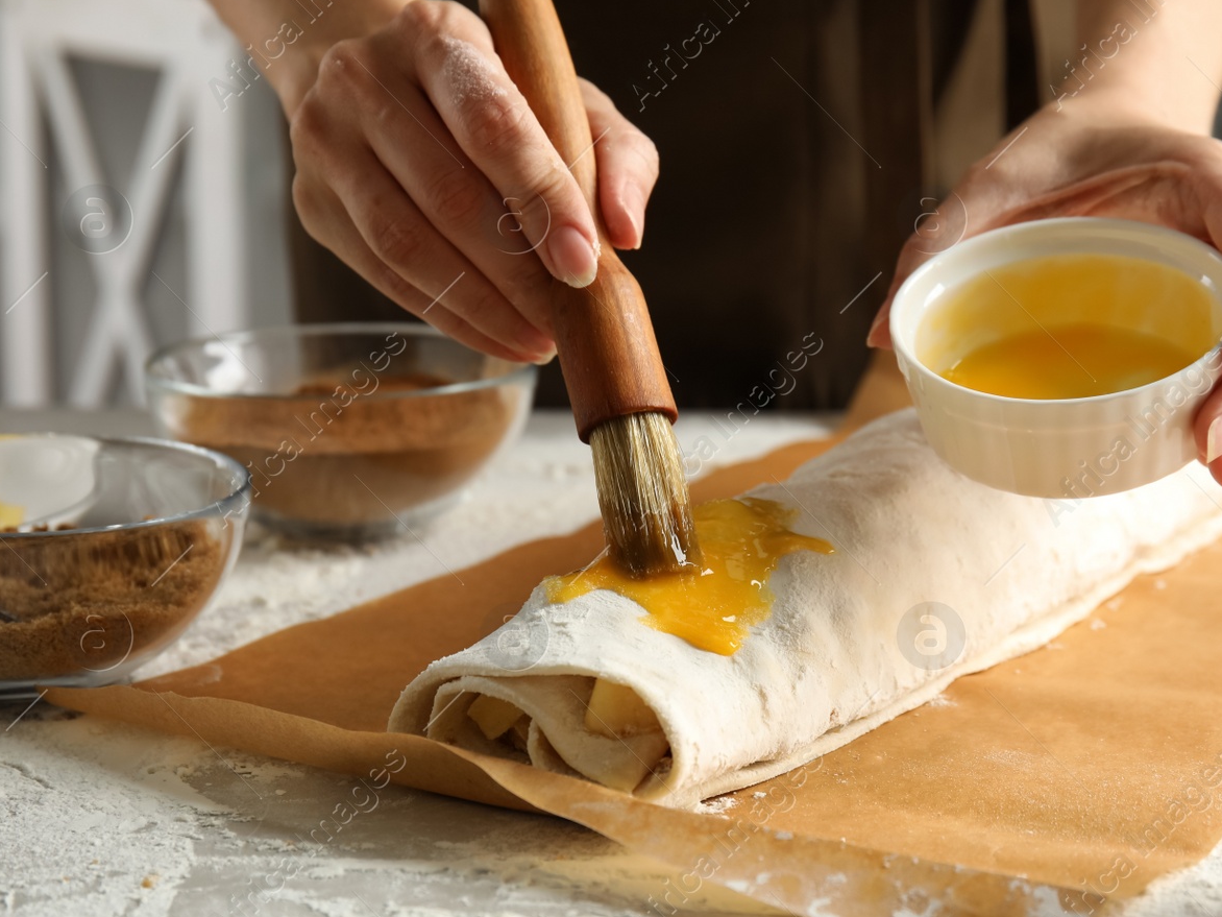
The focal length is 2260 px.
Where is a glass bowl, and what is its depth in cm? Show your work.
Pixel: (342, 417)
Edges: (152, 405), (519, 431)
Size in pixels = sqrt((519 - 152)^2 + (431 - 405)^2) = 368 px
True size ≈ 12.0 cm
Distance from the camera = focal length * true size / size in pixels = 2260 * 12.0 / 368 = 73.7 cm
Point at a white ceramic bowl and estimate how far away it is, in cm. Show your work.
Pixel: (1071, 423)
Edges: (911, 389), (1221, 353)
Size in pixels = sqrt((1221 - 911)^2 + (389 - 353)^2) = 312 px
True size ≈ 8.0 cm
Distance from the camera = focal length * true size / size in pixels = 2260 * 8.0 / 312 = 57.9 cm
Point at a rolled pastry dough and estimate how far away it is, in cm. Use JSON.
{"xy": [829, 618], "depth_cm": 60.8}
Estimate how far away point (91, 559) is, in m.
0.593
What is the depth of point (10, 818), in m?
0.563
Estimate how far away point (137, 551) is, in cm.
59.8
